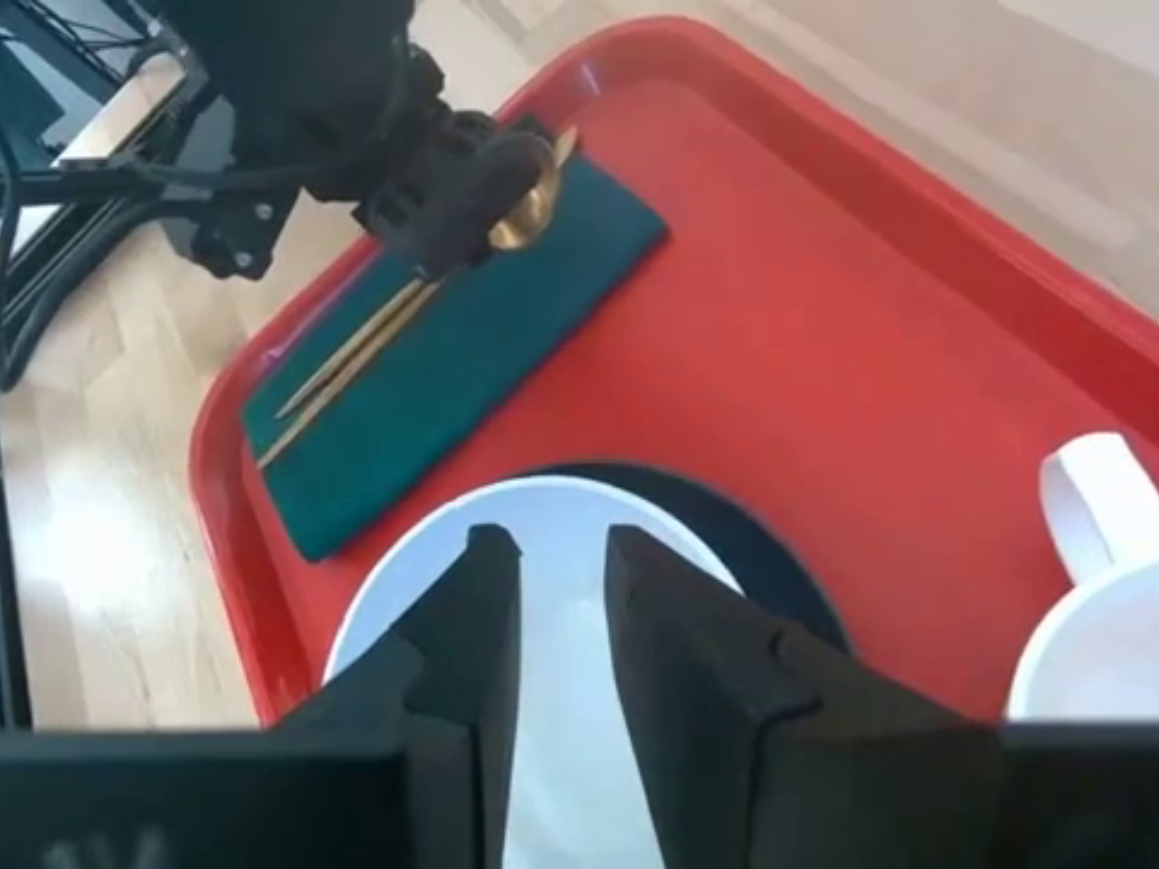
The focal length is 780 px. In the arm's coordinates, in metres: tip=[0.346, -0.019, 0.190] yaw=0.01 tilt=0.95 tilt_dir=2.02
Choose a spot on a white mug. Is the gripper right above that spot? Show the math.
White mug: pixel (1148, 650)
Spot straight below the gripper: (824, 717)
Offset right in the image ≈ 0.081 m
Offset up in the image ≈ 0.002 m
Image right, in the arm's axes = (cos(yaw), sin(yaw)) = (cos(0.01), sin(0.01)) = (1.000, 0.010)
Image up, in the arm's axes = (-sin(yaw), cos(yaw)) = (-0.010, 1.000)
Move = offset right × image right + offset up × image up = 0.081 × (1.000, 0.010) + 0.002 × (-0.010, 1.000) = (0.081, 0.003) m
Goal = tip + move = (0.346, -0.019) + (0.081, 0.003) = (0.427, -0.016) m
Distance to move = √(0.081² + 0.003²) = 0.081 m
Lined up (within 0.02 m)? 0.081 ≥ 0.02, so no
